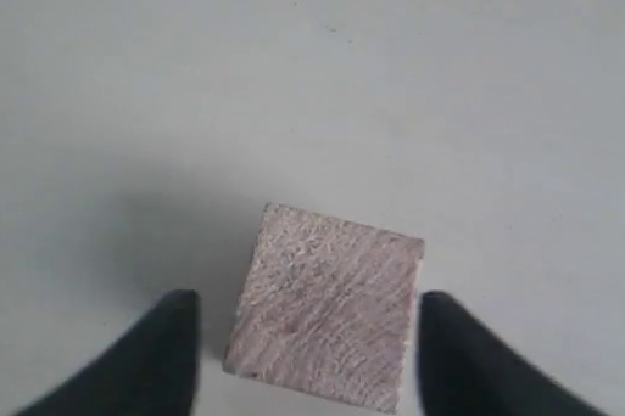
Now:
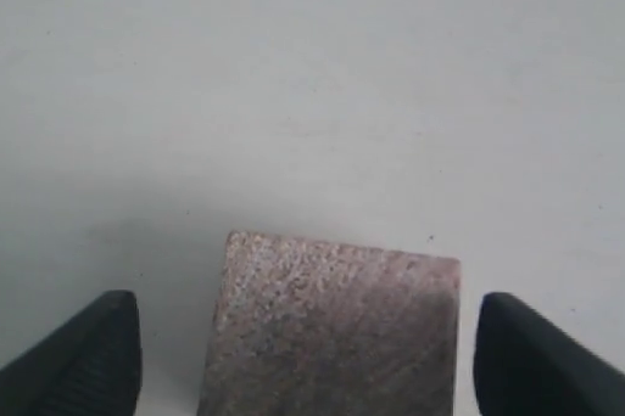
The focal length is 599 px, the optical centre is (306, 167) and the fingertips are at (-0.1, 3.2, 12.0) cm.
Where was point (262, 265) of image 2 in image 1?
[289, 229]
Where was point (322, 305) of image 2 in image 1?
[329, 261]
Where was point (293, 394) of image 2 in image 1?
[302, 318]
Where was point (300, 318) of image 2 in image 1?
[312, 267]
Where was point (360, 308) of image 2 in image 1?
[355, 265]
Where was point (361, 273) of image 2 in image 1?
[358, 242]
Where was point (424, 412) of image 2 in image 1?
[391, 337]
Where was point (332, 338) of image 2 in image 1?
[334, 283]
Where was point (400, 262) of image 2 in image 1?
[385, 237]
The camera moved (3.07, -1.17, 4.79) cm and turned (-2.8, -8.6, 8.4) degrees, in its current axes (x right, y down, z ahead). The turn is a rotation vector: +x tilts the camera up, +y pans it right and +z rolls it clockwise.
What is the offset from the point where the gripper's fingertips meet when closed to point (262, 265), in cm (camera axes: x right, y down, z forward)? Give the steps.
Same point in image 1: (289, 229)
Lens distortion: small
With the camera's turn undone = (289, 229) rotated by (2.8, 8.6, -8.4) degrees = (386, 195)
Parallax in x = 386 - 262 = 124 px
Pixels from centre = 386 - 306 = 80 px
Depth = (focal length * move right - pixels from centre * move ahead) / parallax = (599 * 3.07 - 80 * 4.79) / 124 = (1838.93 - 383.2) / 124 = 1455.73 / 124 = 11.7 cm
Right of the camera = (x - centre x) * depth / focal length = (262 - 306) * 11.7 / 599 = -0.9 cm
Down from the camera = (y - centre y) * depth / focal length = (265 - 167) * 11.7 / 599 = 1.9 cm
From the fingertips = (right, down, depth) - fingertips = (-0.9, 1.9, 11.7) - (-0.1, 3.2, 12.0) = (-0.8, -1.3, -0.3) cm
Would the fingertips close on that exact spot? maybe
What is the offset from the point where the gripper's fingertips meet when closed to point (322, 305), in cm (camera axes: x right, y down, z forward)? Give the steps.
Same point in image 1: (329, 261)
Lens distortion: small
With the camera's turn undone = (329, 261) rotated by (2.8, 8.6, -8.4) degrees = (431, 222)
Parallax in x = 431 - 322 = 109 px
Pixels from centre = 431 - 306 = 125 px
Depth = (focal length * move right - pixels from centre * move ahead) / parallax = (599 * 3.07 - 125 * 4.79) / 109 = (1838.93 - 598.75) / 109 = 1240.18 / 109 = 11.4 cm
Right of the camera = (x - centre x) * depth / focal length = (322 - 306) * 11.4 / 599 = 0.3 cm
Down from the camera = (y - centre y) * depth / focal length = (305 - 167) * 11.4 / 599 = 2.6 cm
From the fingertips = (right, down, depth) - fingertips = (0.3, 2.6, 11.4) - (-0.1, 3.2, 12.0) = (0.4, -0.6, -0.6) cm
Would the fingertips close on that exact spot? yes
